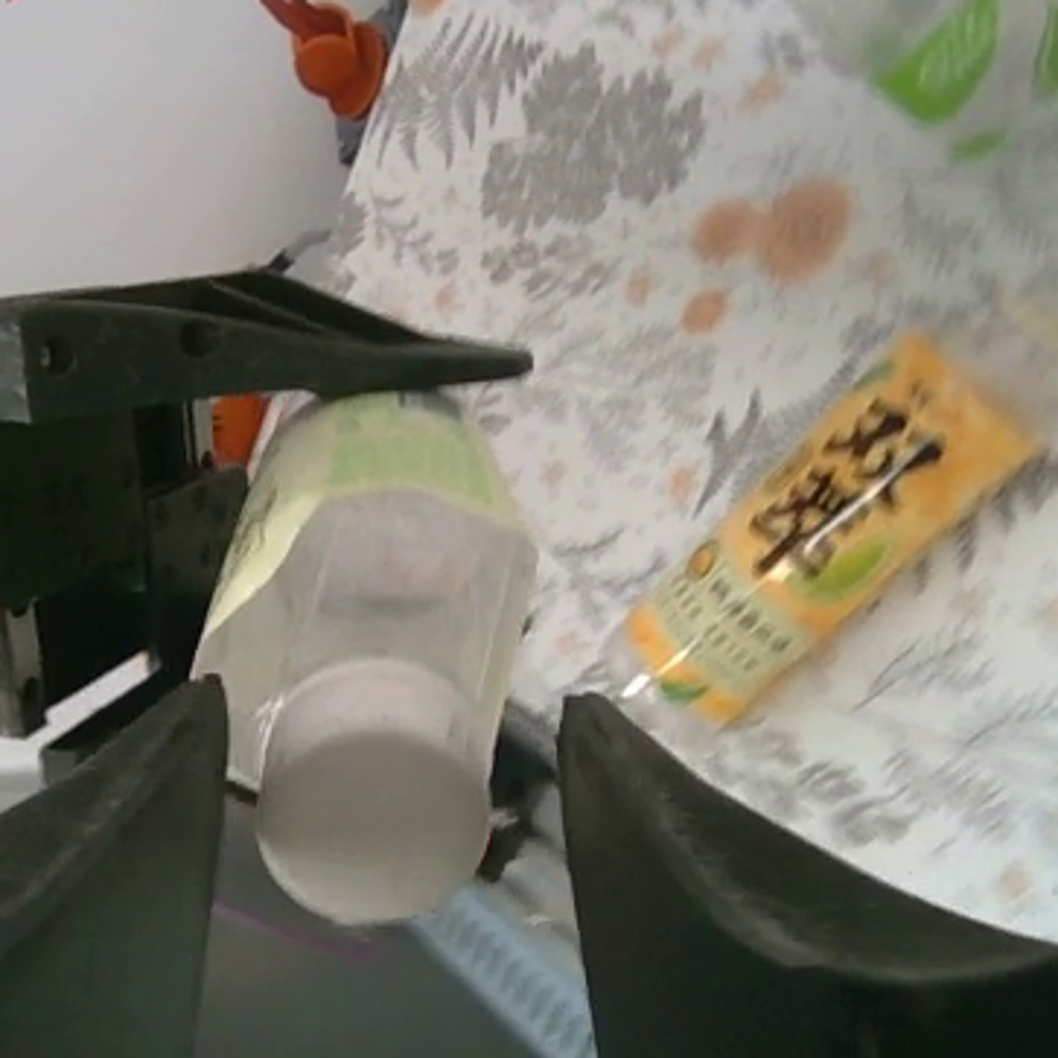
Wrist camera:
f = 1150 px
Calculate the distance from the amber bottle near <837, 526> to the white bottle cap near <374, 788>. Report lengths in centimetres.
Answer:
30.2
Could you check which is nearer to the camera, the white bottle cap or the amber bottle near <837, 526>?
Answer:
white bottle cap
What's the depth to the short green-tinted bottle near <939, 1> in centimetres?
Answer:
35.7
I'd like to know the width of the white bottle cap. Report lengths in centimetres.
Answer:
2.9
